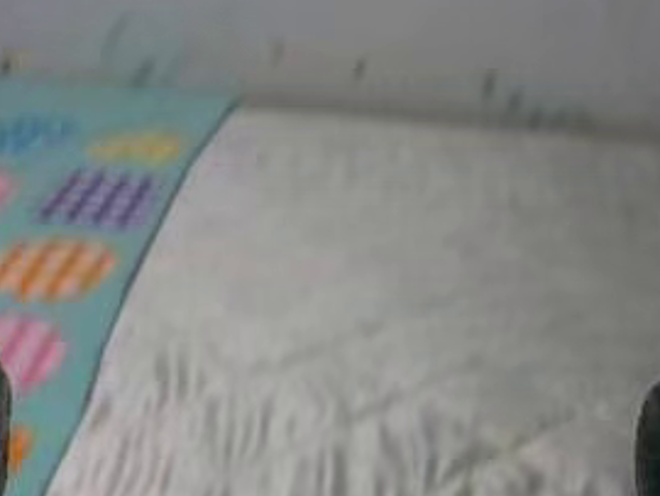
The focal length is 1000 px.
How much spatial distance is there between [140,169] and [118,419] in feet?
1.660

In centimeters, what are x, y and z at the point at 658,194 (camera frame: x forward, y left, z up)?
(127.9, -40.5, 6.4)

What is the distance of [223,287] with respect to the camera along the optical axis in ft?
3.163

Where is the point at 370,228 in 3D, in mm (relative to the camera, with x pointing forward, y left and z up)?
(1113, -43, 20)

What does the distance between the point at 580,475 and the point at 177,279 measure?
0.426 m

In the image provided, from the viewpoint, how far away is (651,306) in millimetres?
996

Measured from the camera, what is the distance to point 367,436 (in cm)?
76.1

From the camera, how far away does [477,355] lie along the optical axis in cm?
88.4

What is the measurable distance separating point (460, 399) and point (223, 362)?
0.652 feet

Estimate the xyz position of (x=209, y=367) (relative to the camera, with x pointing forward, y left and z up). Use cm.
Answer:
(82.9, 10.1, -10.1)

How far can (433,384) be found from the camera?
0.835 meters

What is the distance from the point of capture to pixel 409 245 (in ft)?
3.541

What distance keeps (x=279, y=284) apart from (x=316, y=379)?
0.569ft

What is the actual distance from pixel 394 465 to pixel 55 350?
1.009ft

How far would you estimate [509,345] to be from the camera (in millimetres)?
902

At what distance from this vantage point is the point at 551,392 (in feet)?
2.749

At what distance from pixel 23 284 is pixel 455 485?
0.459 meters

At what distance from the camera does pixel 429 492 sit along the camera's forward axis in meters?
0.704
